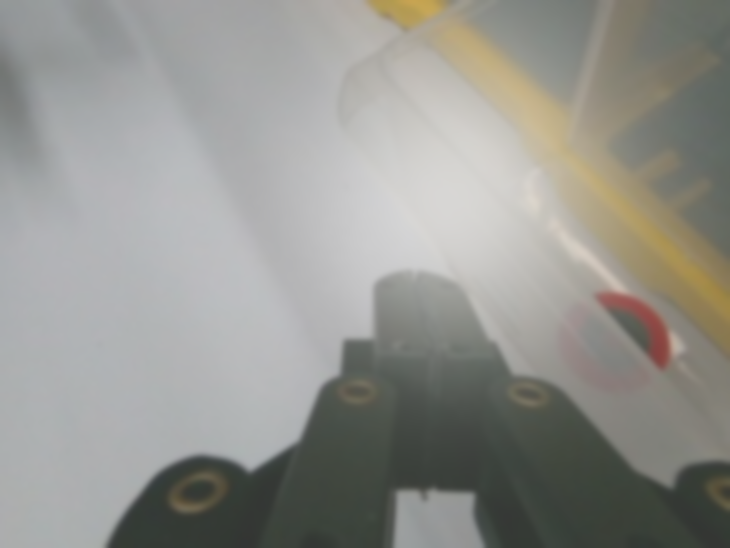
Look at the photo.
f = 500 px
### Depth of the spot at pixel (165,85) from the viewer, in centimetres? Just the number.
27.5

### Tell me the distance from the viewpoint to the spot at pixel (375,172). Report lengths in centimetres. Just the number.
22.2

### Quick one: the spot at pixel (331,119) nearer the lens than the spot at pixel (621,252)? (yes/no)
No.

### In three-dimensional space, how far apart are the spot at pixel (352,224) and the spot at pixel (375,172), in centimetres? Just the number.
2.8

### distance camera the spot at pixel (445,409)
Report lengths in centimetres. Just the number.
7.8

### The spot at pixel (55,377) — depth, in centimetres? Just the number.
21.1

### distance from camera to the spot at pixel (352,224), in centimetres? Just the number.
21.3

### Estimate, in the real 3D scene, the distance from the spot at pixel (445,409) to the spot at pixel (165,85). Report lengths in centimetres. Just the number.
26.4

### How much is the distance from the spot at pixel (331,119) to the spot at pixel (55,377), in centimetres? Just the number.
16.9

